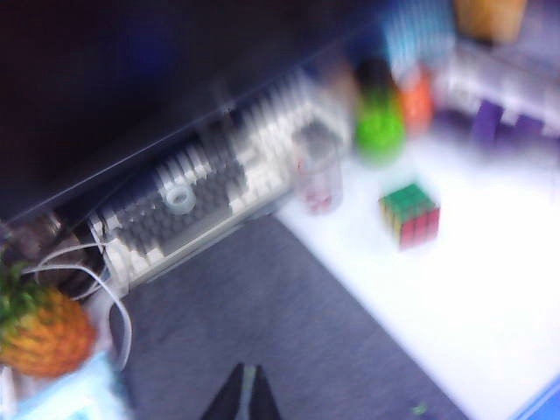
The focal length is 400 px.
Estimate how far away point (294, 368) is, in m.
0.434
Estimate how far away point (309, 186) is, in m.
0.568
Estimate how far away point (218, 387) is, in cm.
43.9
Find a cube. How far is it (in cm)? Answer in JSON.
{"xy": [411, 213], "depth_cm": 50.3}
